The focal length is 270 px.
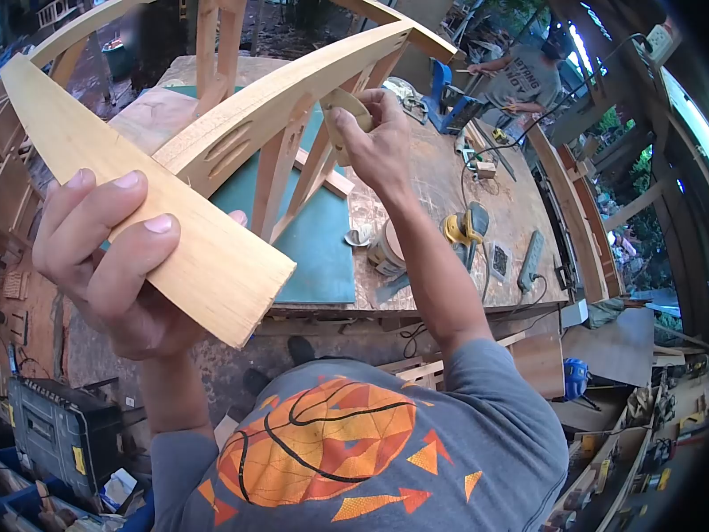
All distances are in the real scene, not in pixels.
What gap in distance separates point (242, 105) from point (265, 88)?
2.1cm

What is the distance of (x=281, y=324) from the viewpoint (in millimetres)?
1109

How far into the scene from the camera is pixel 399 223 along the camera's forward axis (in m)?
0.326

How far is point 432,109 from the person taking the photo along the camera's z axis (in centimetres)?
98.8

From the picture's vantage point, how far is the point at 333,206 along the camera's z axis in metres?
0.640

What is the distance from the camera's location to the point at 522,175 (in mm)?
1174

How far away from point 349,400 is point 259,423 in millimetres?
128

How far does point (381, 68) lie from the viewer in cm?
34.3

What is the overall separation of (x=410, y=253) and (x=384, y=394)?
17.4cm

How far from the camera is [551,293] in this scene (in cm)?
97.8

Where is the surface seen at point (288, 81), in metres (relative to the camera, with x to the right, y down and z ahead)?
(-0.037, -0.111, 0.133)

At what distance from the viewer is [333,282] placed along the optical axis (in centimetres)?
57.2

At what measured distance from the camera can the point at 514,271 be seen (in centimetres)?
88.9

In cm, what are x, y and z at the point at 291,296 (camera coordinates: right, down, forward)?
(-13.3, 6.6, 56.4)

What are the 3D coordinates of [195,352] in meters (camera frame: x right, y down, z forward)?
(-0.784, 0.444, 1.153)

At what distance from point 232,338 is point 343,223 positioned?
1.846 ft

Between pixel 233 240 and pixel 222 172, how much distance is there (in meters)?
0.061

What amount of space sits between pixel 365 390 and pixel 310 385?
113 millimetres
